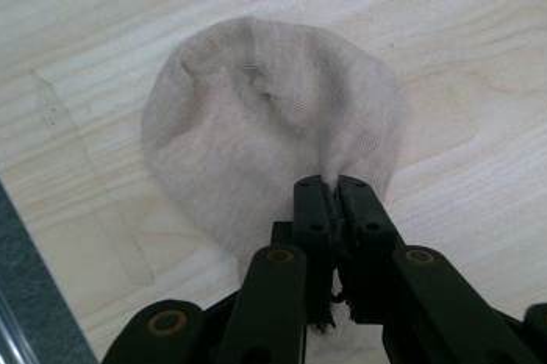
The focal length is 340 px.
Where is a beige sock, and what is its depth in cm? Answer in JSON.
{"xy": [266, 147], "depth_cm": 10.9}
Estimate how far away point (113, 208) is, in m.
0.131
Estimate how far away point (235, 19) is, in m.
0.101
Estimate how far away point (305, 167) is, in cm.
11.2
